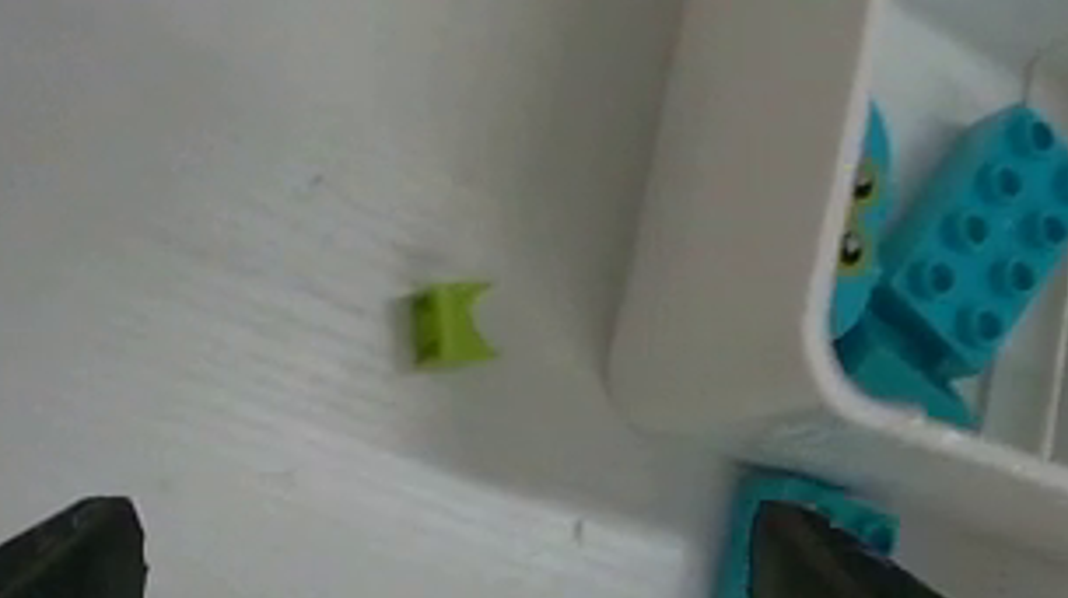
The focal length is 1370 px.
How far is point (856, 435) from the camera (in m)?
0.233
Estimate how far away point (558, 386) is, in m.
0.298
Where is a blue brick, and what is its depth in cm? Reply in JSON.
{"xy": [1010, 201], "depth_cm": 31.9}
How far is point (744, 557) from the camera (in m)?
0.308
